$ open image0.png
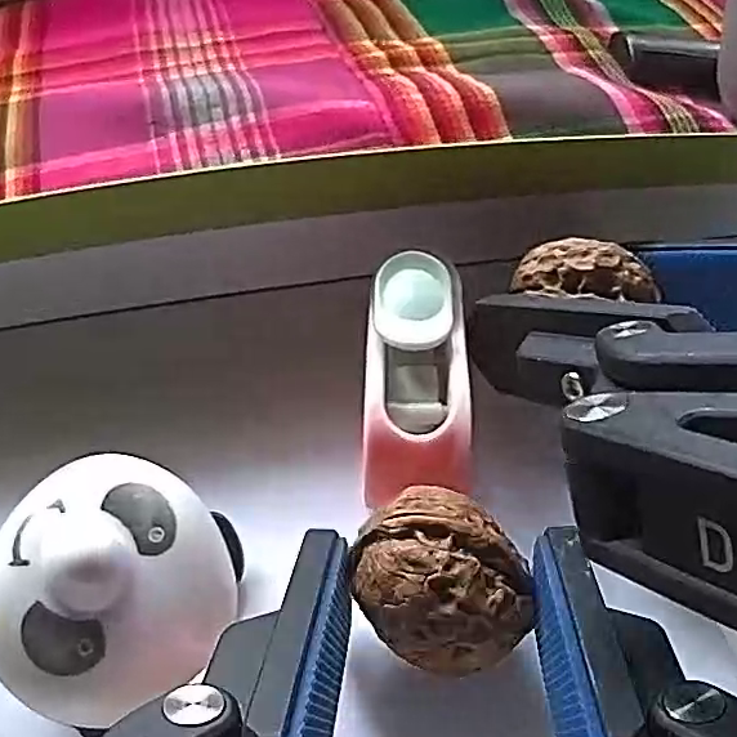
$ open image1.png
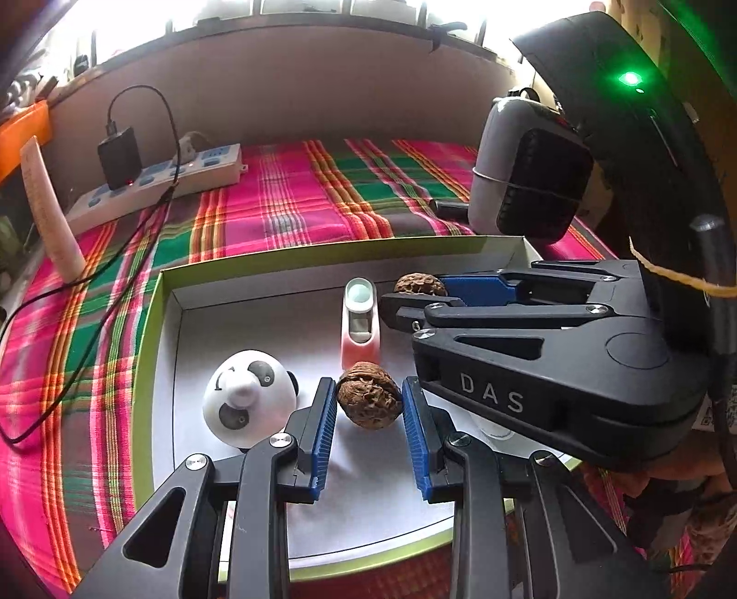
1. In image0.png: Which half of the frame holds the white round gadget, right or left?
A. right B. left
B
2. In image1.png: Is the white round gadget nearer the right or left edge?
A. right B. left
B
